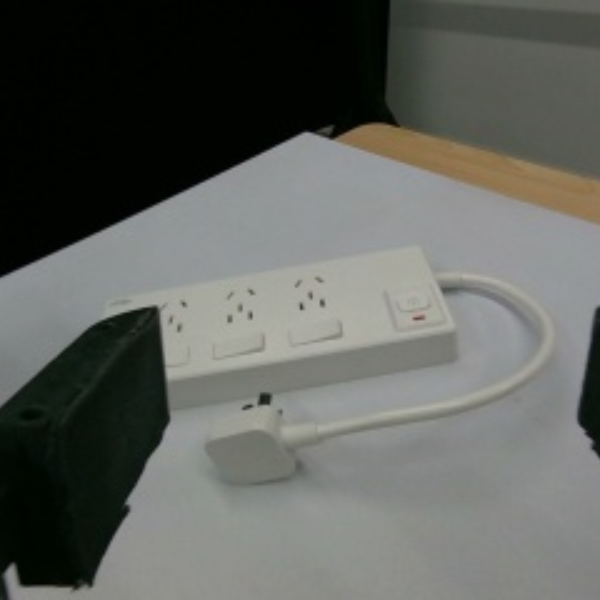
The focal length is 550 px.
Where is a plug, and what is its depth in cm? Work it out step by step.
Position in the image: (248, 446)
Endpoints: (222, 420), (293, 470)
Span in pixels = sqrt((293 - 222)^2 + (470 - 420)^2) = 87 px
Real span ≈ 4.1 cm
Distance = focal length * real span / span in pixels = 550 * 4.1 / 87 = 25.9 cm
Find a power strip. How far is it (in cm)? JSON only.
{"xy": [341, 318], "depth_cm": 31.3}
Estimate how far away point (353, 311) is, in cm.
31.6
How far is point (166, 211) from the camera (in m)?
0.504
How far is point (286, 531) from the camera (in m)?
0.243
